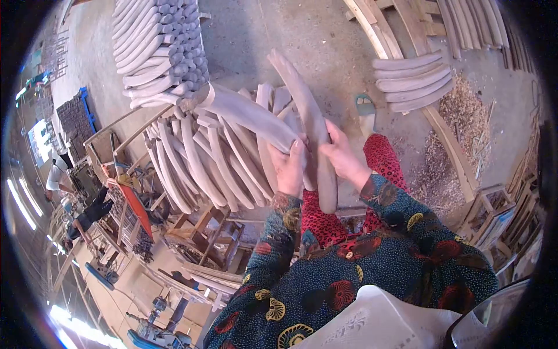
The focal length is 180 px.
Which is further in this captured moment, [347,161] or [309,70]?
[309,70]

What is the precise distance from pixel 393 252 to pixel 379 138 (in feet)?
2.127

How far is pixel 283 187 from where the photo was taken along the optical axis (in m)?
0.363

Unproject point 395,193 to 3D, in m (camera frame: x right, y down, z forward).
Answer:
(0.235, 0.056, 0.307)

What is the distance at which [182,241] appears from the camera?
1.213m

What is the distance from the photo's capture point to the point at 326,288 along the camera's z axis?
190 mm

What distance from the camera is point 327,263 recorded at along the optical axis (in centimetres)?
23.7

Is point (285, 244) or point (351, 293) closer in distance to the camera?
point (351, 293)

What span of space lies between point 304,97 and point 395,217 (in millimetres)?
321

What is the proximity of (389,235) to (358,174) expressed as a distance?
0.144m

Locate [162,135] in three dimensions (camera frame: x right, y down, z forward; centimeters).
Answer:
(-46.1, -11.9, 58.2)

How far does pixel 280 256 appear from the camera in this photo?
343 mm

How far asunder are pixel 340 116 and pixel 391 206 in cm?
75.3

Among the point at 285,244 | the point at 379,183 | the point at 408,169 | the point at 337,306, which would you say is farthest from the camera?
the point at 408,169

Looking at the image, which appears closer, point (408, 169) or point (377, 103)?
point (377, 103)

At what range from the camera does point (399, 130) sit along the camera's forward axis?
90.6 cm

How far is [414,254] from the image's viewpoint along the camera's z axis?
16.6 centimetres

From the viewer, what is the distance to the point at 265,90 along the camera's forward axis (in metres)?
0.562

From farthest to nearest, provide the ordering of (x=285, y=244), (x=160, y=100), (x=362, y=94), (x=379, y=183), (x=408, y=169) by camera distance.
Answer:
(x=408, y=169)
(x=362, y=94)
(x=160, y=100)
(x=285, y=244)
(x=379, y=183)

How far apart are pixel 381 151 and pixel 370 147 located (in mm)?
116

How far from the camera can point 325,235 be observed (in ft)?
1.850

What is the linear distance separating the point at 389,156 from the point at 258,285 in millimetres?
580

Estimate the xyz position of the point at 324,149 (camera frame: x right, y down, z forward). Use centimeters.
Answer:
(8.8, -3.3, 34.3)
